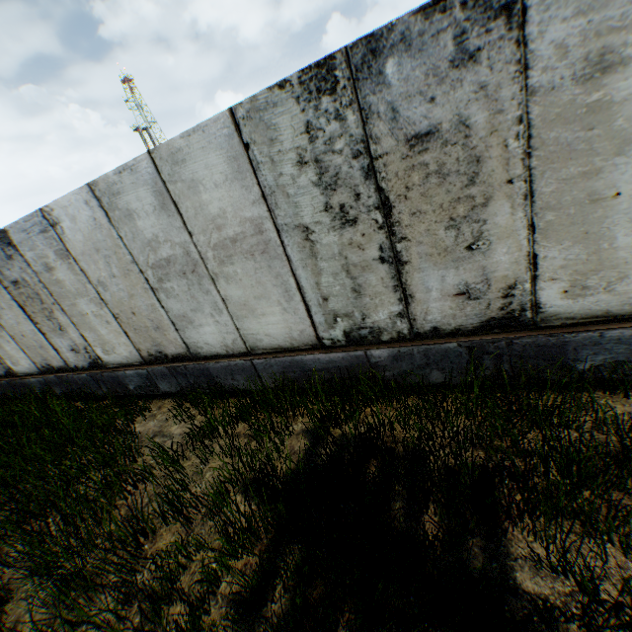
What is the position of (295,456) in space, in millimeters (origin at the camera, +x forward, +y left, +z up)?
(3957, 253, -1762)

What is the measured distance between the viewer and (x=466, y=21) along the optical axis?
2.32m

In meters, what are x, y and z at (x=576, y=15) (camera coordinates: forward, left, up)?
(2.14, -1.76, 2.04)

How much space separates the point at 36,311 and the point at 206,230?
480 cm

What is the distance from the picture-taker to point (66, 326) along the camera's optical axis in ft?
20.1

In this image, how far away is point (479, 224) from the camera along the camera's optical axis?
2.97 m

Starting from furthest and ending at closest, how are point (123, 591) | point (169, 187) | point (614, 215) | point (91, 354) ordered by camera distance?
point (91, 354) → point (169, 187) → point (123, 591) → point (614, 215)

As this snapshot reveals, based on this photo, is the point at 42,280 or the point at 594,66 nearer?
the point at 594,66

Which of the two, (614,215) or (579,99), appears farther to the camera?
(614,215)

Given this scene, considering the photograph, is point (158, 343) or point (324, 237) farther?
point (158, 343)

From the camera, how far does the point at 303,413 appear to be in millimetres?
4406

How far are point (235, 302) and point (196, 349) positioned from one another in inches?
54.3

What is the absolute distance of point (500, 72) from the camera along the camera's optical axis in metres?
2.40

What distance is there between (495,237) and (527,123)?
915 mm

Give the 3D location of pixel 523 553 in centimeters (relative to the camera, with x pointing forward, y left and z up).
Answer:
(241, -159, -181)

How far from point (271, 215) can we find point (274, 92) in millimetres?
1154

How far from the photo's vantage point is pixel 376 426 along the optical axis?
3.76 meters

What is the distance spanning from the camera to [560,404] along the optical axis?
3057 mm

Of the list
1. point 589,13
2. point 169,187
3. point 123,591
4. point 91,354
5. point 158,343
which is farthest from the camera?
point 91,354

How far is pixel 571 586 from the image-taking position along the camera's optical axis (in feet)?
7.14

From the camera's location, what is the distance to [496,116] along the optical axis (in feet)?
8.32

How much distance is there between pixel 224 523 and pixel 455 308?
3.27 metres

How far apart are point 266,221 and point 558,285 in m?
3.07
